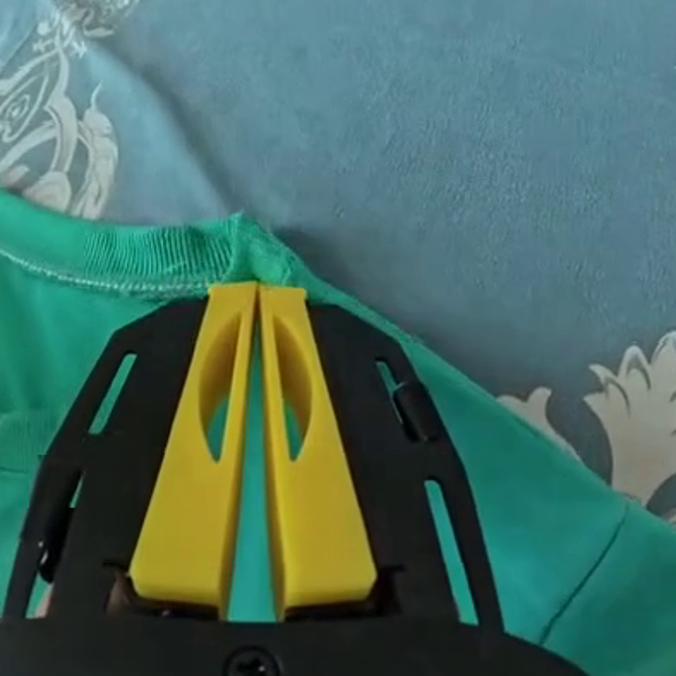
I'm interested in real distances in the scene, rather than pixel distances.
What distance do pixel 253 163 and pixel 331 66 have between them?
3.08 inches

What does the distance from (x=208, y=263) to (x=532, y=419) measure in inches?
6.51

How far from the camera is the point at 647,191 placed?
210mm

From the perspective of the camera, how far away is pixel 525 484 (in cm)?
18.2

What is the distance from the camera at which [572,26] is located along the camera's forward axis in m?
0.236

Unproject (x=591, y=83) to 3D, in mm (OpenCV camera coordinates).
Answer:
(147, -136, 227)

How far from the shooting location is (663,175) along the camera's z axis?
0.691 ft

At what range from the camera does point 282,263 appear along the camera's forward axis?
0.213m

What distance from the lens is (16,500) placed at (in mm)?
206

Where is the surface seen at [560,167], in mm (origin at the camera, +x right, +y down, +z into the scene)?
(114, -82, 219)

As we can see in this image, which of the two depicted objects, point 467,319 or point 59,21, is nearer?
point 467,319

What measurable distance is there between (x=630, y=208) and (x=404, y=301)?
12.4cm

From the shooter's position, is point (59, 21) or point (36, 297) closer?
point (36, 297)

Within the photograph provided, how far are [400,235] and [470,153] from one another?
5.8 cm

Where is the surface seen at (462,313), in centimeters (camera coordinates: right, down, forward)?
(5.6, -1.1, 21.1)

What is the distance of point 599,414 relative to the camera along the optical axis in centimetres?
19.3

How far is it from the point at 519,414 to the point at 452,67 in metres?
0.186

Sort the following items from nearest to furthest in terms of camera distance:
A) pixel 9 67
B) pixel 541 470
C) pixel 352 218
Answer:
pixel 541 470 < pixel 352 218 < pixel 9 67

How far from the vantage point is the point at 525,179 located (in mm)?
220

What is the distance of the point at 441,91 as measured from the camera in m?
0.237

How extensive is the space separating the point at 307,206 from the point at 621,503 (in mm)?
196

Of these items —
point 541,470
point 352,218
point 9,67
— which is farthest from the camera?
point 9,67

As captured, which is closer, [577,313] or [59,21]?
[577,313]
